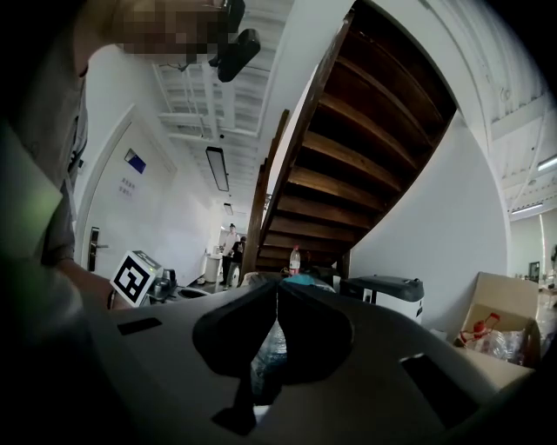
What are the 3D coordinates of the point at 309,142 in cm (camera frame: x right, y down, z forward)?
(20.0, -49.5, 77.8)

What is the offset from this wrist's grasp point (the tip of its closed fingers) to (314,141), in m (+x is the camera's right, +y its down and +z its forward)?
(0.247, -0.573, 0.685)

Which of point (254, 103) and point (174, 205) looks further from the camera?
point (174, 205)

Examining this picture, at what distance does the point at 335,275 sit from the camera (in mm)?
1559

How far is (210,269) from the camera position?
12.189 feet

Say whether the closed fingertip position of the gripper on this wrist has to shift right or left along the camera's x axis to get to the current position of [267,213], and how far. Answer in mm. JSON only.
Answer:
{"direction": "left", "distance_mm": 97}

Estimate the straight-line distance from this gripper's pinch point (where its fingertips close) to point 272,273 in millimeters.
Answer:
939

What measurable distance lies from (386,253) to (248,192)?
10.213ft

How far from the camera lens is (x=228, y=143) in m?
1.692

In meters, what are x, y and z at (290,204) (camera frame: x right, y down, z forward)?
(0.104, -0.128, 1.169)

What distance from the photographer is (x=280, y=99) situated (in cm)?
81.3

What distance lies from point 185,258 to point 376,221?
3.433m

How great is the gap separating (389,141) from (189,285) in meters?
4.311

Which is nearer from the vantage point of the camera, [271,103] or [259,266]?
[271,103]

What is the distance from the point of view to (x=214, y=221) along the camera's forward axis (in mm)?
4267

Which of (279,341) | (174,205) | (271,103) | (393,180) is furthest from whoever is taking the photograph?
(174,205)

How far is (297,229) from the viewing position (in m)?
1.402

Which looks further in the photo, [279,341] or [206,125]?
[206,125]

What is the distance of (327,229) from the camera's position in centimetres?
150.1

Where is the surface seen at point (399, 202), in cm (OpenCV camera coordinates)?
(128.0, -17.9, 109.8)

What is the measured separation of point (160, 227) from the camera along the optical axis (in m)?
1.458

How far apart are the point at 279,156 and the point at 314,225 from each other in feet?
2.780

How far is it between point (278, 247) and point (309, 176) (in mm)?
962

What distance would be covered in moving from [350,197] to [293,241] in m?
0.837

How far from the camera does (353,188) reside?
1119 millimetres

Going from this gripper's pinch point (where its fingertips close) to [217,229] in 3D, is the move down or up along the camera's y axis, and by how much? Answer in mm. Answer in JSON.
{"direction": "down", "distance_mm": 294}

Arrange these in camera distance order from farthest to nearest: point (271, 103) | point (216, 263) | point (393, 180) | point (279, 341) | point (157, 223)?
point (216, 263) → point (157, 223) → point (393, 180) → point (271, 103) → point (279, 341)
